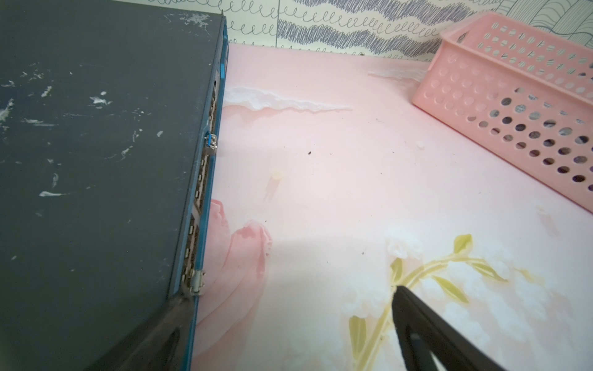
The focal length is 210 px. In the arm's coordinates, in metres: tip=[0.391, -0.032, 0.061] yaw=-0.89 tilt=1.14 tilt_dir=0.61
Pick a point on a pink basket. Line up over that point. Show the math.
Pink basket: pixel (507, 84)
Spot straight below the gripper: (282, 316)
Offset right in the picture ~ 0.239 m
Offset up in the picture ~ 0.200 m
Picture right, in the arm's axes = (cos(yaw), sin(yaw)) = (cos(-0.89), sin(-0.89)) = (0.629, -0.777)
Picture up, in the arm's axes = (-sin(yaw), cos(yaw)) = (0.777, 0.629)
Move = offset right * picture right + offset up * picture up = 0.239 * (0.629, -0.777) + 0.200 * (0.777, 0.629) = (0.306, -0.060) m
Target = tip + move = (0.391, -0.032) + (0.306, -0.060) = (0.697, -0.092) m
Length of the move = sqrt(0.306**2 + (-0.060)**2) = 0.312 m
Lined up already (within 0.02 m)? 0.312 >= 0.02, so no
